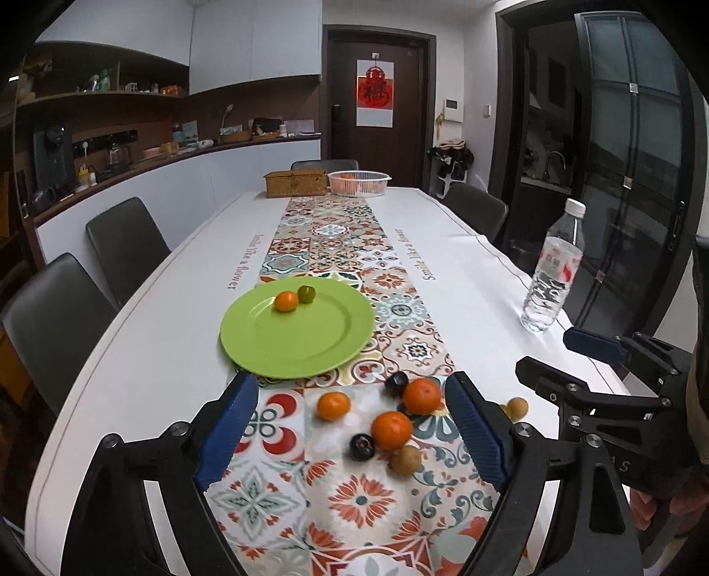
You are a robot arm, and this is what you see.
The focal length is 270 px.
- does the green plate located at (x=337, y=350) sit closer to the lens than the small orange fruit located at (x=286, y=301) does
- yes
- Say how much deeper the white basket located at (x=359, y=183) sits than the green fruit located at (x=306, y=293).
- 569 millimeters
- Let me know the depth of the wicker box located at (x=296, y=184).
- 1019 millimeters
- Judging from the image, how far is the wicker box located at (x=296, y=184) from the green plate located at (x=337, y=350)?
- 894 millimeters
